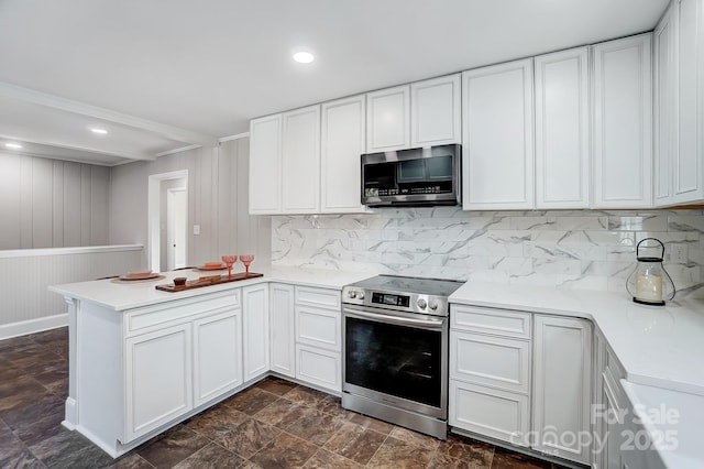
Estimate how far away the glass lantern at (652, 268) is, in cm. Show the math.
Edges: (650, 236), (650, 305)
True span: about 39.3 cm
Span in the image = 305 - 236 = 69 px
Focal length: about 340 px
Distance = focal length * true span / span in the image = 340 * 39.3 / 69 = 193.7 cm
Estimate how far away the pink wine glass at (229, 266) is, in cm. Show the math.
Edges: (229, 255), (229, 276)
True span: about 17.7 cm
Span in the image = 276 - 255 = 21 px
Distance = focal length * true span / span in the image = 340 * 17.7 / 21 = 286.6 cm
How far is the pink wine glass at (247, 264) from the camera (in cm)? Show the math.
Edges: (247, 254), (247, 274)
True span: about 17.2 cm
Span in the image = 274 - 254 = 20 px
Distance = focal length * true span / span in the image = 340 * 17.2 / 20 = 292.4 cm
